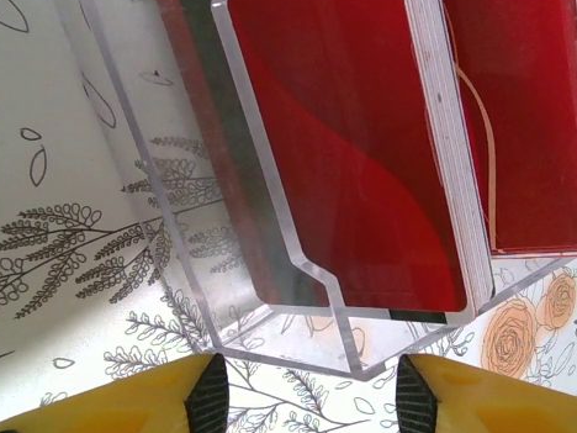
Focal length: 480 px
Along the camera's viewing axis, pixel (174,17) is 0.110 metres out.
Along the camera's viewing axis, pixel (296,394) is 0.144 metres out.
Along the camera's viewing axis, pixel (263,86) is 0.102 metres out.
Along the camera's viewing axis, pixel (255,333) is 0.134 metres out.
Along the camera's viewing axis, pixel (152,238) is 0.116 metres out.
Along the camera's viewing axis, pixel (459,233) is 0.091 metres out.
